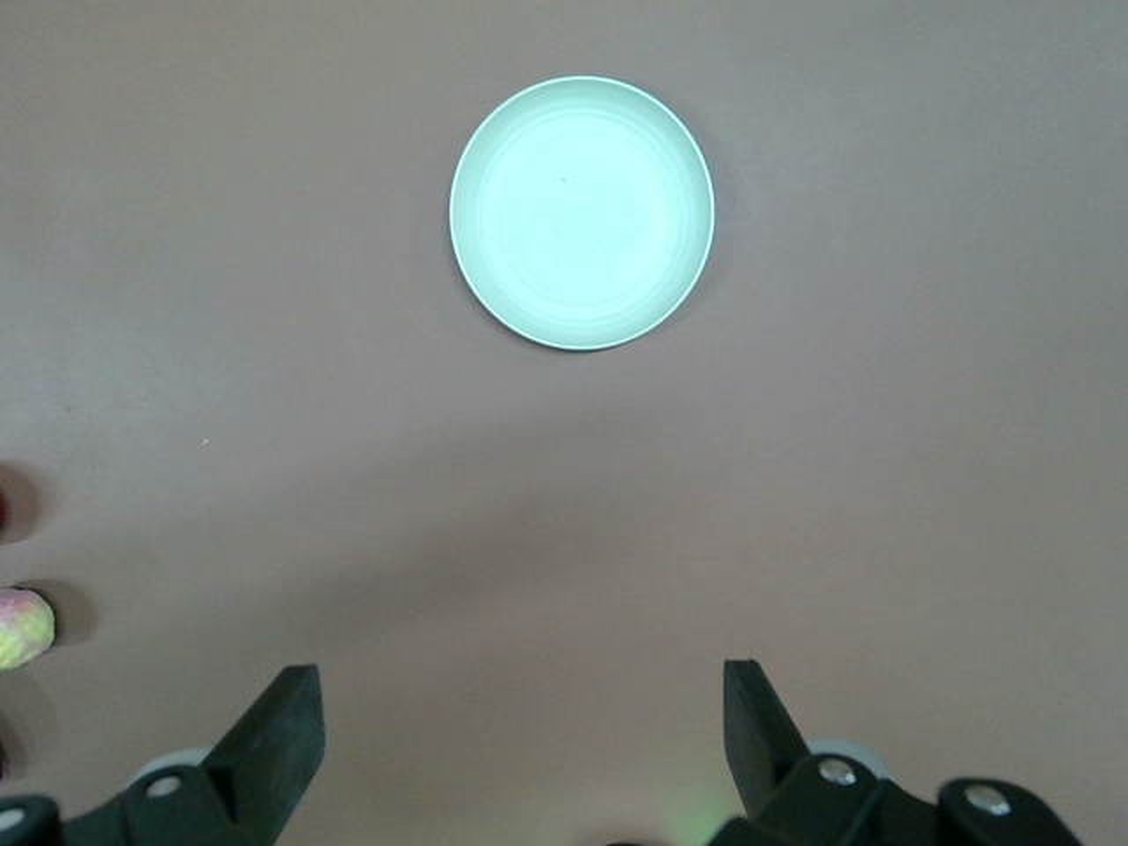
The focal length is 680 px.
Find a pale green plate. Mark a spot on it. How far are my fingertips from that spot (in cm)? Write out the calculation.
Where the fingertips would meet: pixel (523, 674), depth ≈ 16.4 cm
Pale green plate: pixel (582, 192), depth ≈ 59.0 cm
Ahead = object depth - fingertip depth = 59.0 - 16.4 = 42.6 cm
Right of the fingertips ≈ 2.3 cm
Down from the fingertips ≈ -26.1 cm
Distance = √(ahead² + right² + down²) = √(42.6² + 2.3² + (-26.1)²) = 50.0 cm
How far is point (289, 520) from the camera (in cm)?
63.8
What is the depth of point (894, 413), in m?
0.626
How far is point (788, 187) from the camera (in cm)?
59.4
